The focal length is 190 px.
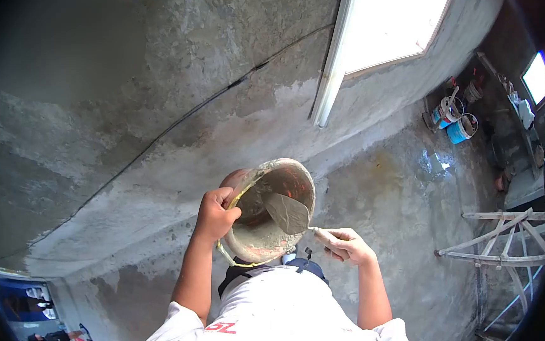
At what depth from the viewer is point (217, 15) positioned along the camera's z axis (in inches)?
11.08

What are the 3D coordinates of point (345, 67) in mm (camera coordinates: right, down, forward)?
(236, -328, 527)

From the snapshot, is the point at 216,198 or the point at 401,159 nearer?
the point at 216,198

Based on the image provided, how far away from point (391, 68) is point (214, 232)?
1.033 meters

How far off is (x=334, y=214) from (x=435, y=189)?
1.080 m

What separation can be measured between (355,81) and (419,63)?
613 millimetres

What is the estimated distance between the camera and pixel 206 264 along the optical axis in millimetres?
366

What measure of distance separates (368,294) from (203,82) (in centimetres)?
68.4

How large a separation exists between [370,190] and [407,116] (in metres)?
0.890

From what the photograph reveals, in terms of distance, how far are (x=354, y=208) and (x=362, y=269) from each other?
108.6 cm

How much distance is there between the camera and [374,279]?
15.35 inches

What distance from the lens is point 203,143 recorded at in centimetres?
64.6

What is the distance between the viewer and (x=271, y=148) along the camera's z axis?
993 millimetres

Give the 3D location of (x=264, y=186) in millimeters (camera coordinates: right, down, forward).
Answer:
(-26, 55, 663)

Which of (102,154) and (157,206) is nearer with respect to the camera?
(102,154)

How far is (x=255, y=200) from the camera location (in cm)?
67.1

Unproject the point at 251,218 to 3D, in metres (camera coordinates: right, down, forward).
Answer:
(-0.070, 0.164, 0.645)

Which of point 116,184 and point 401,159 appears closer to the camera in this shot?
point 116,184

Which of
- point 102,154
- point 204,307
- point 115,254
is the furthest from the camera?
point 115,254

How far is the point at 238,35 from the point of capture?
34.9 centimetres

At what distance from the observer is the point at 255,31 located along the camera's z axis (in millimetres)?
359

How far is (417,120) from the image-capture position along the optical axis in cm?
153.5

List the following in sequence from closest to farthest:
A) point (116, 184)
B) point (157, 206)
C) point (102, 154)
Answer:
point (102, 154)
point (116, 184)
point (157, 206)
